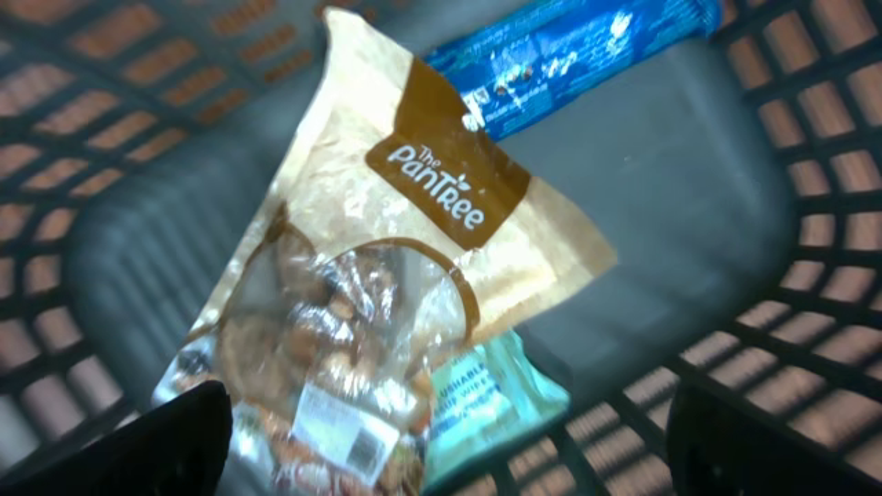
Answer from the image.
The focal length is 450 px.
left or right the teal packet at x=498, y=398: Right.
delta to the shiny blue foil packet at x=518, y=68 (gripper frame): Right 3.6 centimetres / up 5.7 centimetres / forward 15.4 centimetres.
fingertip plane to the teal packet at x=498, y=398: 10.2 centimetres.
